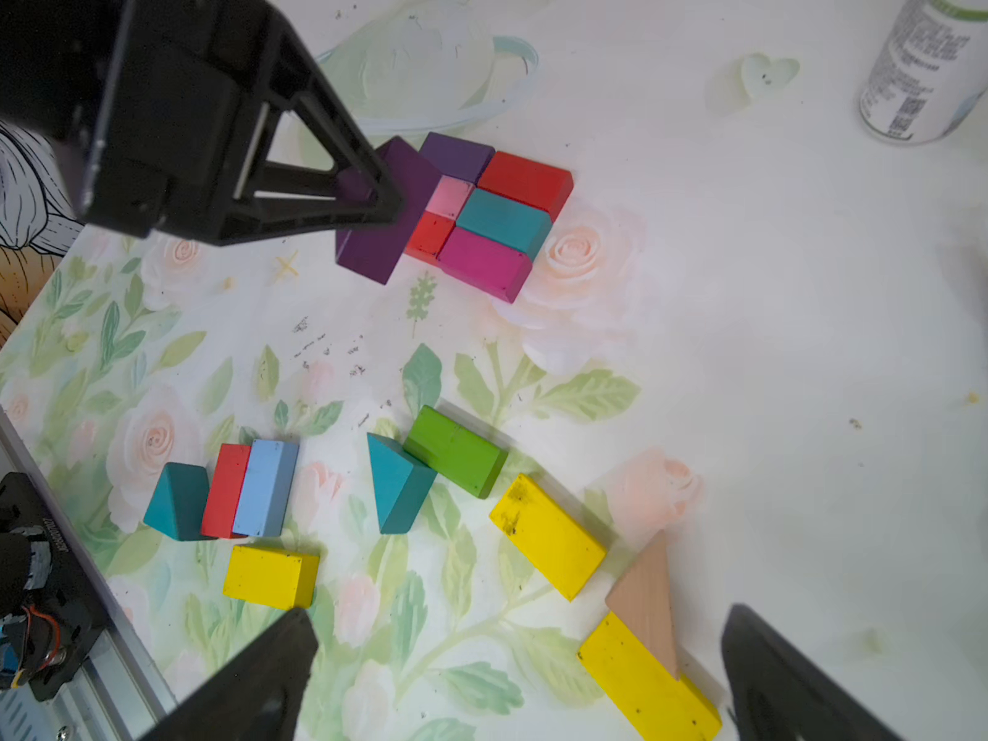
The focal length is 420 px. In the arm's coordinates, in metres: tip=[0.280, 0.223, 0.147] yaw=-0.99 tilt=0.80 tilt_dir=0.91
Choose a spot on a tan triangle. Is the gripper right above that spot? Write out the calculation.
Tan triangle: at (640, 595)
Going straight down, the gripper lands at: (594, 566)
Offset right in the image ≈ 0.021 m
Offset up in the image ≈ -0.009 m
Image right, in the arm's axes = (cos(yaw), sin(yaw)) = (cos(-0.99), sin(-0.99)) = (0.549, -0.836)
Image up, in the arm's axes = (-sin(yaw), cos(yaw)) = (0.836, 0.549)
Move = offset right × image right + offset up × image up = 0.021 × (0.549, -0.836) + (-0.009) × (0.836, 0.549) = (0.004, -0.022) m
New position = tip + move = (0.280, 0.223) + (0.004, -0.022) = (0.284, 0.201) m
Length of the move = √(0.004² + (-0.022)²) = 0.022 m
Lined up (within 0.02 m)? 0.022 ≥ 0.02, so no
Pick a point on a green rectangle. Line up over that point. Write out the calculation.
Green rectangle: at (454, 451)
Going straight down, the gripper lands at: (594, 566)
Offset right in the image ≈ -0.079 m
Offset up in the image ≈ 0.056 m
Image right, in the arm's axes = (cos(yaw), sin(yaw)) = (cos(-0.99), sin(-0.99)) = (0.549, -0.836)
Image up, in the arm's axes = (-sin(yaw), cos(yaw)) = (0.836, 0.549)
Move = offset right × image right + offset up × image up = -0.079 × (0.549, -0.836) + 0.056 × (0.836, 0.549) = (0.003, 0.097) m
New position = tip + move = (0.280, 0.223) + (0.003, 0.097) = (0.283, 0.320) m
Length of the move = √(0.003² + 0.097²) = 0.097 m
Lined up before the move (within 0.02 m)? 0.097 ≥ 0.02, so no
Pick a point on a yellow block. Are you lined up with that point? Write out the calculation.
Yellow block: at (269, 577)
Going straight down, the gripper lands at: (594, 566)
Offset right in the image ≈ -0.205 m
Offset up in the image ≈ -0.015 m
Image right, in the arm's axes = (cos(yaw), sin(yaw)) = (cos(-0.99), sin(-0.99)) = (0.549, -0.836)
Image up, in the arm's axes = (-sin(yaw), cos(yaw)) = (0.836, 0.549)
Move = offset right × image right + offset up × image up = -0.205 × (0.549, -0.836) + (-0.015) × (0.836, 0.549) = (-0.125, 0.163) m
New position = tip + move = (0.280, 0.223) + (-0.125, 0.163) = (0.155, 0.386) m
Length of the move = √((-0.125)² + 0.163²) = 0.205 m
Lined up (within 0.02 m)? 0.205 ≥ 0.02, so no
